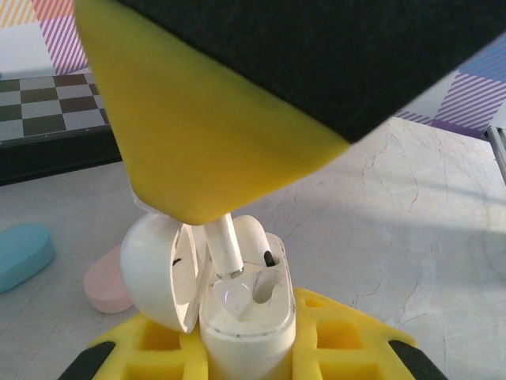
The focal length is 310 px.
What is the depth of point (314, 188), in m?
0.366
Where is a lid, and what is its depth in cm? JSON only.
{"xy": [166, 276], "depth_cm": 5.6}
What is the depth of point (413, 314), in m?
0.251
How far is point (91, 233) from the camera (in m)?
0.282
